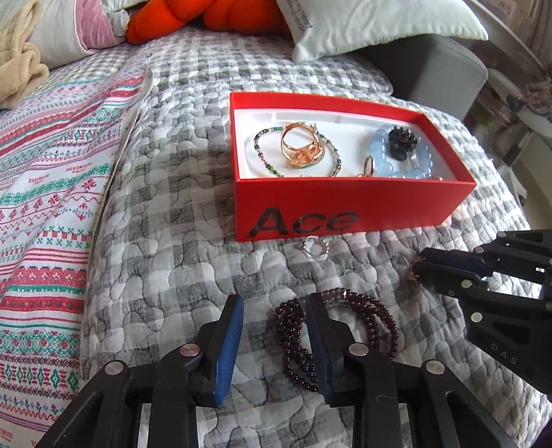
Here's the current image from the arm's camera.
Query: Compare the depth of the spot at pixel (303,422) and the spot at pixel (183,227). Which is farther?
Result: the spot at pixel (183,227)
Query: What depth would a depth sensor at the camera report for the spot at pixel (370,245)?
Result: around 17.8 cm
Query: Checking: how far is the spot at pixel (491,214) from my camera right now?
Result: around 22.0 cm
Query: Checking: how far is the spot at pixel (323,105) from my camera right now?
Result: around 18.3 cm
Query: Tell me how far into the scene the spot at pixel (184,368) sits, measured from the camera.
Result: around 6.8 cm
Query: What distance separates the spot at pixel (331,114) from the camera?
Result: around 18.7 cm
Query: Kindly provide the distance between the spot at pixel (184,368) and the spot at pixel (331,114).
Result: around 19.6 cm
